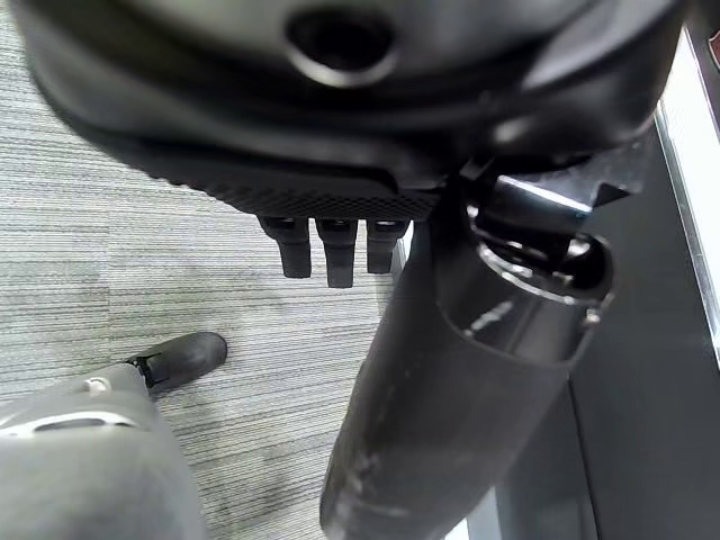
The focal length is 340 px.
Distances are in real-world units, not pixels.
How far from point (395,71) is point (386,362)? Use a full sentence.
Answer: The real-world distance between point (386,362) and point (395,71) is approximately 5.6 centimeters.
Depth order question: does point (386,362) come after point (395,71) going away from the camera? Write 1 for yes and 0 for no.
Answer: 1
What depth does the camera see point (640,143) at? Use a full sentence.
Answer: Point (640,143) appears at a camera distance of 6.4 centimeters.
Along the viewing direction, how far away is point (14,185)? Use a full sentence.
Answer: From the lens, point (14,185) is about 47.9 centimeters away.
